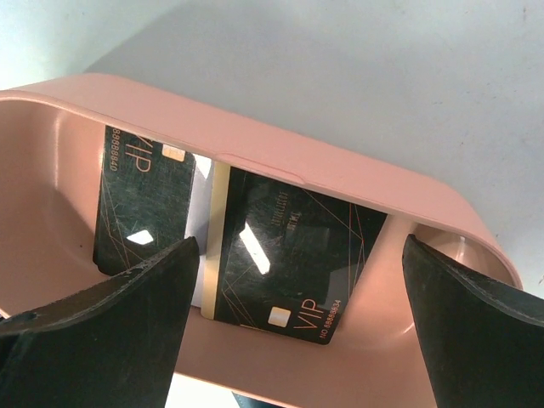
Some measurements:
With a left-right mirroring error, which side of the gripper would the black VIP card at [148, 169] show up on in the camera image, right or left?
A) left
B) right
B) right
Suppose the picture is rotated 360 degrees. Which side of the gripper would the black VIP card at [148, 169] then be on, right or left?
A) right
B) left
B) left
